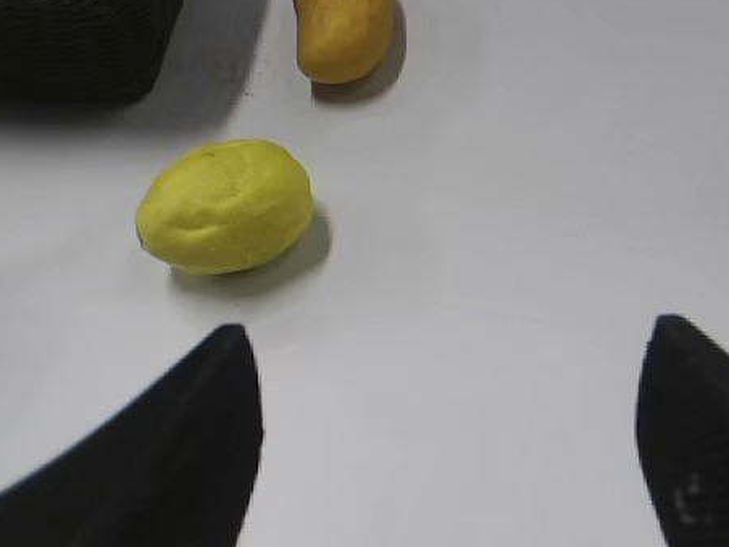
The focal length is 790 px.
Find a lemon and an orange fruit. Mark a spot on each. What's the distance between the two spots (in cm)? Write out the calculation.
Lemon: pixel (226, 204), depth: about 36.5 cm
Orange fruit: pixel (344, 8), depth: about 46.8 cm
Offset in the image plane: about 12.4 cm
Depth offset = 46.8 - 36.5 = 10.3 cm
Straight-line distance = sqrt(offset in the image plane^2 + depth offset^2) = sqrt(12.4^2 + 10.3^2) = 16.1 cm
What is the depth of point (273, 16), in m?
0.535
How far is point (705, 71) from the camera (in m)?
0.499
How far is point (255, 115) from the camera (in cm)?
47.8
